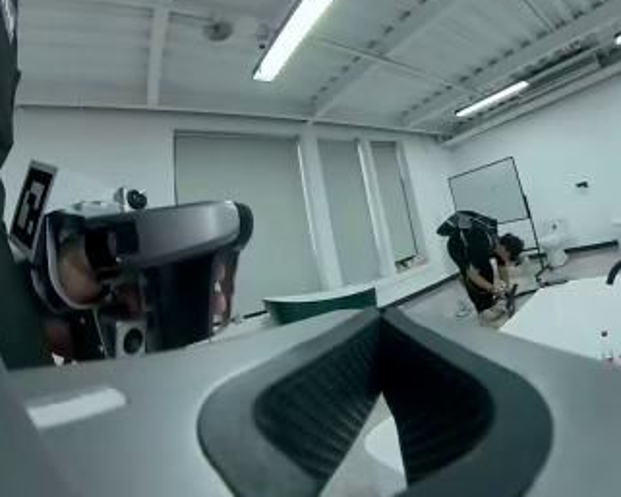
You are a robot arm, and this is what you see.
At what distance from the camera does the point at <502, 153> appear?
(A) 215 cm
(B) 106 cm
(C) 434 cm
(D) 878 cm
C
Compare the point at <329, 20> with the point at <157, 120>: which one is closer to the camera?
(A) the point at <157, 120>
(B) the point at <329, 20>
B
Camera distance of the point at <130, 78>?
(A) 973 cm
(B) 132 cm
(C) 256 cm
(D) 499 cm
C
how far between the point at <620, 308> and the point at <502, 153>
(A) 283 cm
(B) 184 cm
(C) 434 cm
C
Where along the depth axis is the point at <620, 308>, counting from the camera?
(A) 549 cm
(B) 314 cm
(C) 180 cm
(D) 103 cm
D
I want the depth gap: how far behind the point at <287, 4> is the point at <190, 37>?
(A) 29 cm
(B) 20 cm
A
